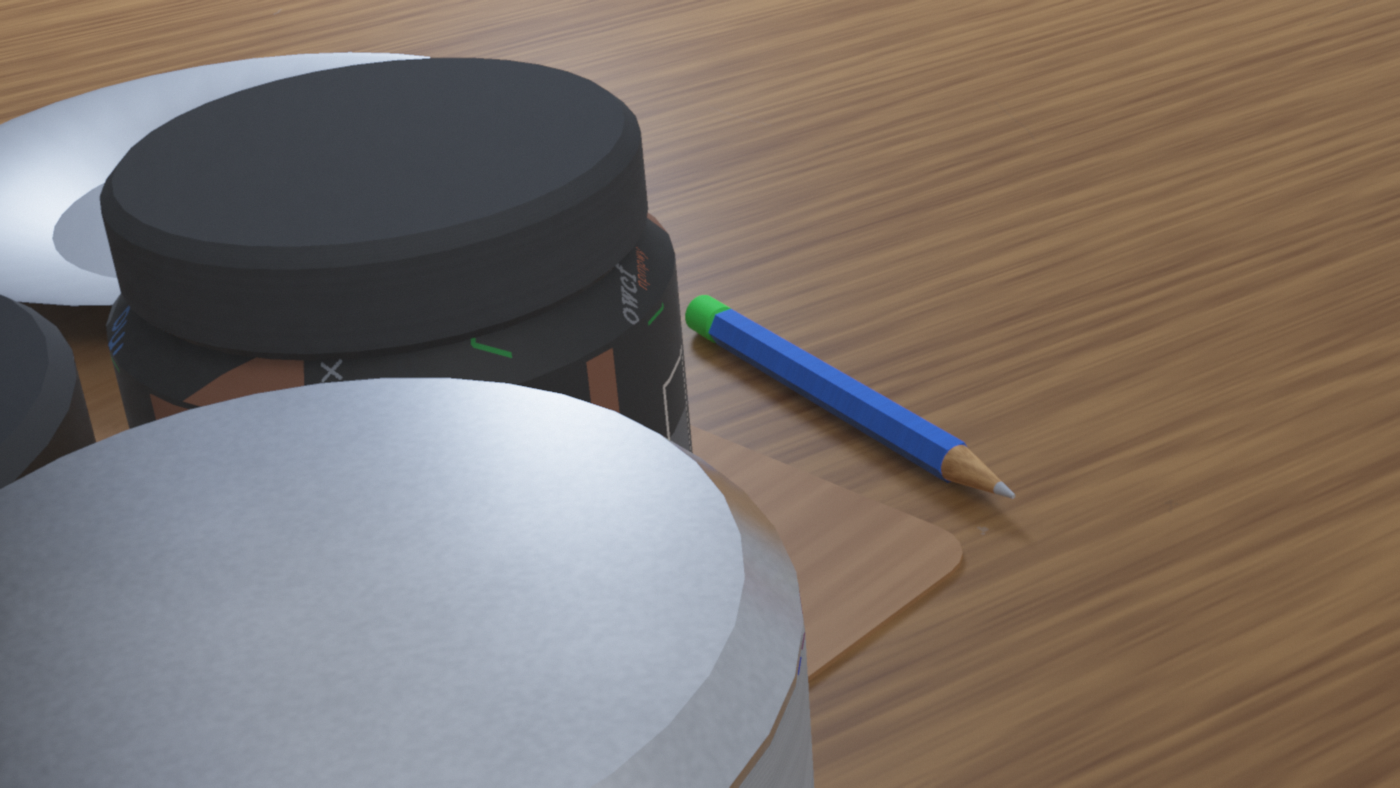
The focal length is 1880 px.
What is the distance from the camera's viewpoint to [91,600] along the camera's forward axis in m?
0.139

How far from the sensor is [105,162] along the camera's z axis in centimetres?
51.5

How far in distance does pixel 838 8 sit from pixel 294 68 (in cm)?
17.8

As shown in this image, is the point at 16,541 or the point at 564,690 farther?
the point at 16,541

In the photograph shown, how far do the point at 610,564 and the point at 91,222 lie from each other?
0.382m

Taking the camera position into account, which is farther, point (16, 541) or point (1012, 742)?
point (1012, 742)

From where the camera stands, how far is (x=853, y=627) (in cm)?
31.3

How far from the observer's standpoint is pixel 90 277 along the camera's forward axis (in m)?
0.445

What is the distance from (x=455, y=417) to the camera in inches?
6.29

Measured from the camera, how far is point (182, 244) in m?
0.223

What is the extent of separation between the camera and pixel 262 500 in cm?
15.0

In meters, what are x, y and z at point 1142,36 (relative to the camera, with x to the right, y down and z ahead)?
(0.133, -0.107, 0.567)

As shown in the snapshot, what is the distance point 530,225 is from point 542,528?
0.284 ft

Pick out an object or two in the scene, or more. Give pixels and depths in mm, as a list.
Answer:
- pencil (843, 396): 371 mm

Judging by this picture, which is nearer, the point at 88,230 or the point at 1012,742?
the point at 1012,742

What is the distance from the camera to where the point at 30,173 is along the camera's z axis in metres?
0.502

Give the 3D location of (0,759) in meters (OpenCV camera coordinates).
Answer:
(-0.046, 0.024, 0.123)

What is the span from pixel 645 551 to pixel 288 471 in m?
0.033
